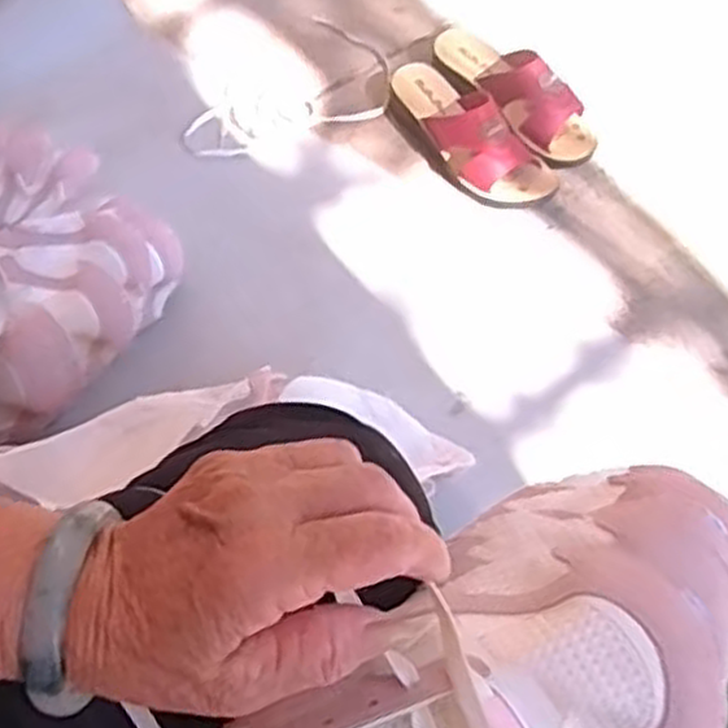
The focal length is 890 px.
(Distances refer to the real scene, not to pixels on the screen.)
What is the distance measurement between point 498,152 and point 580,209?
0.386ft

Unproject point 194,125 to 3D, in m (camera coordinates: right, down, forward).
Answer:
(-0.196, -0.274, 1.009)

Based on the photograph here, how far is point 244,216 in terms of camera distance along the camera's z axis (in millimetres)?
967

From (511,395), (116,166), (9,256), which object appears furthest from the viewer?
(116,166)

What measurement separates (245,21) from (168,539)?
95.8cm

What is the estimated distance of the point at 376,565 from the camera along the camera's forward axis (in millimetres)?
260

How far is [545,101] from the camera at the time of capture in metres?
0.994

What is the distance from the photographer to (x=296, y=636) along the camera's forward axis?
268mm

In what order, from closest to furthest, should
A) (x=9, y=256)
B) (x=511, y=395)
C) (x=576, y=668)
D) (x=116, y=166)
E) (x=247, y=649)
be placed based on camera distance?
(x=247, y=649) → (x=576, y=668) → (x=9, y=256) → (x=511, y=395) → (x=116, y=166)

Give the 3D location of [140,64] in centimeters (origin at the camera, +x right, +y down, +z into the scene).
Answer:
(-26.4, -35.4, 103.3)

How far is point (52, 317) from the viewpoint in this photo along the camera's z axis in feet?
2.451

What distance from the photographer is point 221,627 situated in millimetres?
251

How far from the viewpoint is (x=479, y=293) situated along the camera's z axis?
94.9cm

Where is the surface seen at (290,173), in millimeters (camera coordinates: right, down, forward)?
(-84, -213, 989)

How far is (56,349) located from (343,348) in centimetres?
28.8

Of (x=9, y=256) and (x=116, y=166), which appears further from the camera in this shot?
(x=116, y=166)

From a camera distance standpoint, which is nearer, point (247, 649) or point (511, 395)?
point (247, 649)

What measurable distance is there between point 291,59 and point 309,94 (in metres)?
0.061

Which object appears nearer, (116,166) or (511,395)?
(511,395)

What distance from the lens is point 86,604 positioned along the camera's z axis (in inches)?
10.19

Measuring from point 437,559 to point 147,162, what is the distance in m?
0.812

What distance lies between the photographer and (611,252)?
3.212ft

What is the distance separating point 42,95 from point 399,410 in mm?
538
